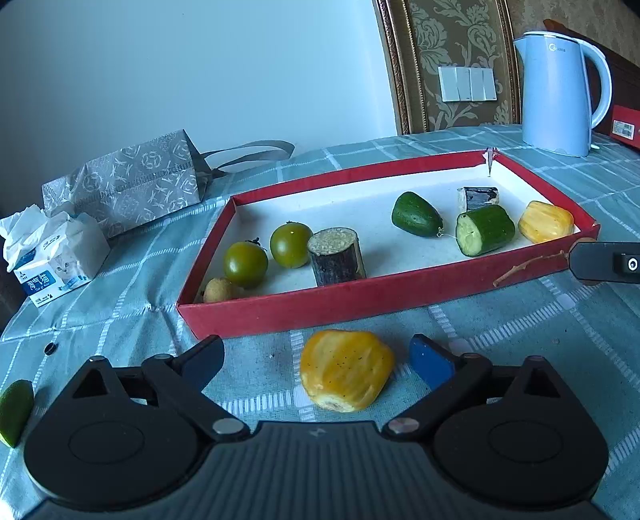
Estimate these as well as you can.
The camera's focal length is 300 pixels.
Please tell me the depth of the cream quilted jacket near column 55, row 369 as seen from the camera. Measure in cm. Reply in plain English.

I don't see any cream quilted jacket in this image.

Find a red tray and give the pixel.

column 360, row 298

Please report the distance between the lens and point column 319, row 376. Measure in cm. Reply in plain English.

Somewhere near 13.3 cm.

Of point column 563, row 278 and point column 204, row 226, which sits deeper in the scene? Reply in plain English.

Looks like point column 204, row 226.

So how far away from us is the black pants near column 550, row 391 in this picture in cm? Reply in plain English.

I don't see any black pants in this image.

